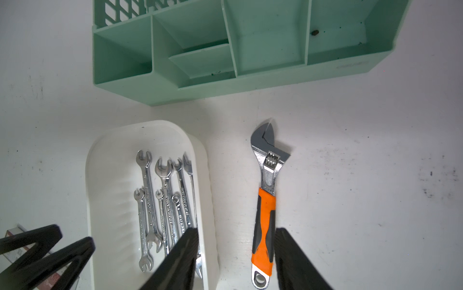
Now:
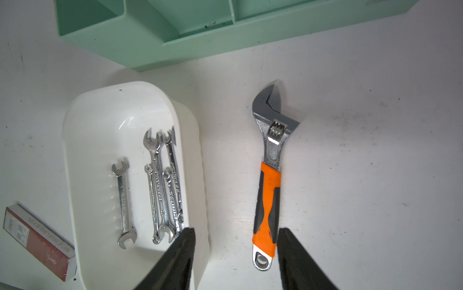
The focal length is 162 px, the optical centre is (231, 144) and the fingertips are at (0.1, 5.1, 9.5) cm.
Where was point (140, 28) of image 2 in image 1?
[163, 80]
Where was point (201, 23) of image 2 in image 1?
[209, 72]
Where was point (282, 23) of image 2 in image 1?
[274, 77]
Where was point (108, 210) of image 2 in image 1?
[124, 234]
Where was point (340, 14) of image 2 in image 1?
[318, 73]
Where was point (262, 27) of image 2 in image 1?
[259, 79]
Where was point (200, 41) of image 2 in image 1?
[208, 87]
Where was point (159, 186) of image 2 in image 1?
[169, 210]
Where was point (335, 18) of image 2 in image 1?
[315, 75]
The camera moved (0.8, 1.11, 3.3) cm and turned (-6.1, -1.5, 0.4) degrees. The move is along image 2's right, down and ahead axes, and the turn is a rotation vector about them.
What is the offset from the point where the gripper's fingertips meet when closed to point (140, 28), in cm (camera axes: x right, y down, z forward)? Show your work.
Match in image 1: (163, 80)
Lens distortion: small
With the camera's turn undone = (163, 80) rotated by (6.1, 1.5, -0.4) degrees = (164, 60)
Parallax in y = 60 - 28 = 32 px
Pixels from centre = 60 - 144 = -84 px
Depth = (focal length × move down - pixels from centre × move ahead) / parallax = (162 × 1.11 - (-84) × 3.3) / 32 = (179.82 - (-277.2)) / 32 = 457.02 / 32 = 14.3 cm
Right of the camera ≈ -8.1 cm
Down from the camera ≈ -9.5 cm
From the fingertips = (right, down, depth) - fingertips = (-8.1, -9.5, 14.3) - (0.1, 5.1, 9.5) = (-8.2, -14.6, 4.8) cm
If I closed now, would that point be between the fingertips? no
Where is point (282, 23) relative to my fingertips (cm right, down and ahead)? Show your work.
Match in image 1: (274, 77)
Lens distortion: small
With the camera's turn undone = (274, 77) rotated by (6.1, 1.5, -0.4) degrees = (280, 55)
Parallax in y = 55 - 23 = 32 px
Pixels from centre = 55 - 144 = -89 px
Depth = (focal length × move down - pixels from centre × move ahead) / parallax = (162 × 1.11 - (-89) × 3.3) / 32 = (179.82 - (-293.7)) / 32 = 473.52 / 32 = 14.8 cm
Right of the camera ≈ 4.6 cm
Down from the camera ≈ -10.3 cm
From the fingertips = (right, down, depth) - fingertips = (4.6, -10.3, 14.8) - (0.1, 5.1, 9.5) = (4.5, -15.4, 5.3) cm
If I closed now, would that point be between the fingertips? no
